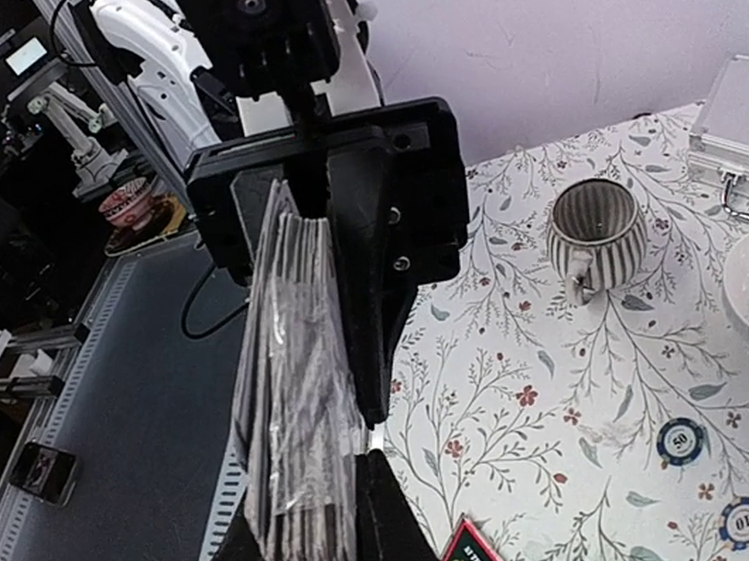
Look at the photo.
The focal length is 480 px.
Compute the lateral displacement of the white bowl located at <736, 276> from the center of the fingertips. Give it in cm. Right by 33.8 cm
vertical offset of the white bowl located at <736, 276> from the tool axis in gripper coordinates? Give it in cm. Down by 7.2 cm
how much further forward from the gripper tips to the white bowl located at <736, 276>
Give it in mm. Around 176 mm
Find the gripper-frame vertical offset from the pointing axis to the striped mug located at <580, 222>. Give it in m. Down by 0.088 m
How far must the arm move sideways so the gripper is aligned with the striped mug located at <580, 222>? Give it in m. Right by 0.252 m
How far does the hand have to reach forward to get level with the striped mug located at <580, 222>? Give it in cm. Around 31.4 cm
